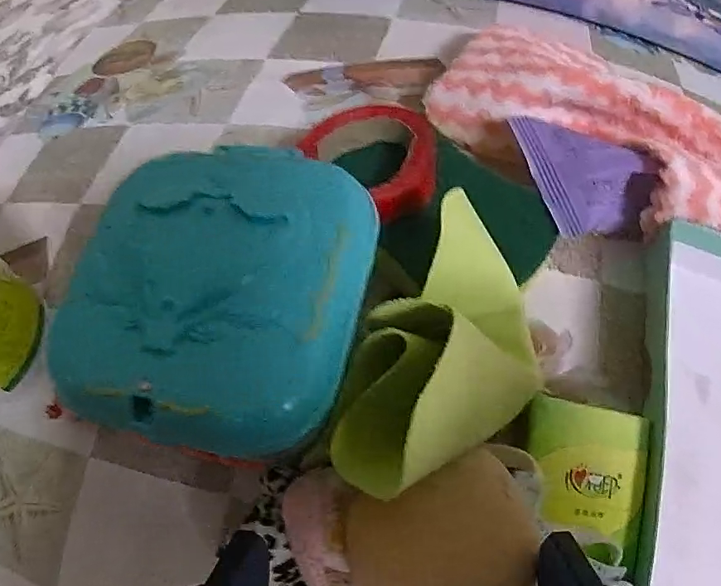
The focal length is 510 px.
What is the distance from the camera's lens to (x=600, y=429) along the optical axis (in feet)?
0.512

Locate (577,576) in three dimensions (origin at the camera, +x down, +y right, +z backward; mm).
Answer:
(54, 43, -81)

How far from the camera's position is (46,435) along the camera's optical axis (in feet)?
0.617

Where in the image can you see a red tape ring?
(376, 155)

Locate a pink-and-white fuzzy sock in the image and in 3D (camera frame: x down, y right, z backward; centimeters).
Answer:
[607,106], at (-9.4, 11.1, -20.9)

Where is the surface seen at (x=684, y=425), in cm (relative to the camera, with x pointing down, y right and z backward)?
(4.9, 13.4, -17.4)

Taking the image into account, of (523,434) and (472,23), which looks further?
(472,23)

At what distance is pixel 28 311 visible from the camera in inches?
7.33

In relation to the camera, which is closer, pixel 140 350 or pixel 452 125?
pixel 140 350

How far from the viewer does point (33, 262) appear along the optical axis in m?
0.234

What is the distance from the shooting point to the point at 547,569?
9.3 centimetres

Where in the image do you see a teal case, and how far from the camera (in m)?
(220, 295), 0.114 m

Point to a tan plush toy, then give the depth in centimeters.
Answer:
(435, 544), 10.5 centimeters

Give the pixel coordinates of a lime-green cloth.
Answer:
[442, 346]

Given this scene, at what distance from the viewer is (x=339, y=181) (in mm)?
131

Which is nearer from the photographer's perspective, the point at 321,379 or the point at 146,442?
the point at 321,379

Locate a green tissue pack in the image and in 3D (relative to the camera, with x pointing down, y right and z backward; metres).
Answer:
(587, 473), at (0.058, 0.076, -0.149)

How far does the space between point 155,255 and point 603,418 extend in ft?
0.491

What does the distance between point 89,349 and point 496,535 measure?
108mm

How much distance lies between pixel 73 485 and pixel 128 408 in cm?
10.9

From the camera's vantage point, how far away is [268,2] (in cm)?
33.6

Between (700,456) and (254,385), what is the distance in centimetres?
17.9

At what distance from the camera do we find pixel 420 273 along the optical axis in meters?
0.182
